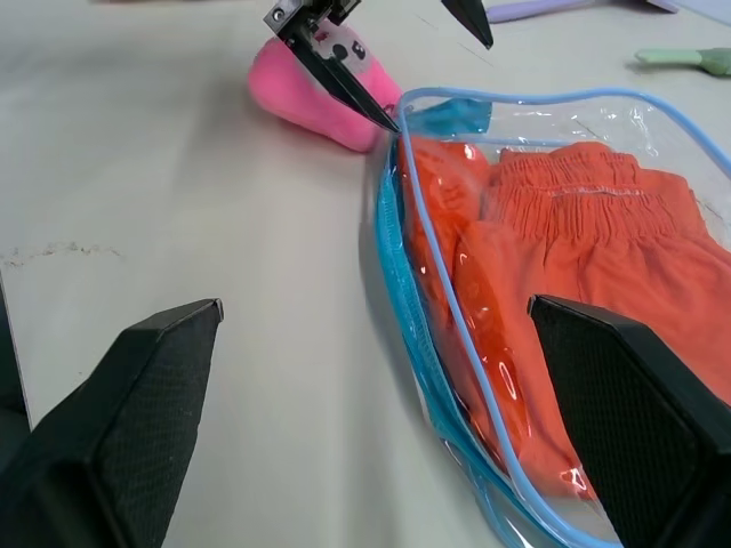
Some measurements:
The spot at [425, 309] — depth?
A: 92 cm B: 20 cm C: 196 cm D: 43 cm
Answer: B
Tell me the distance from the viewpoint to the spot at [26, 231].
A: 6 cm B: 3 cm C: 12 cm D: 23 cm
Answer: D
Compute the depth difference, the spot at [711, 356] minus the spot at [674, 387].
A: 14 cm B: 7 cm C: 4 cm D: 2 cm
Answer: A
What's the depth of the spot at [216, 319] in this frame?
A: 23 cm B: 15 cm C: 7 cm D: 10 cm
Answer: D
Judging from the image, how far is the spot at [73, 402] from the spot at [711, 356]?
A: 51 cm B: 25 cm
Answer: B
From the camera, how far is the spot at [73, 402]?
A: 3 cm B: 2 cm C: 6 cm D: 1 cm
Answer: C
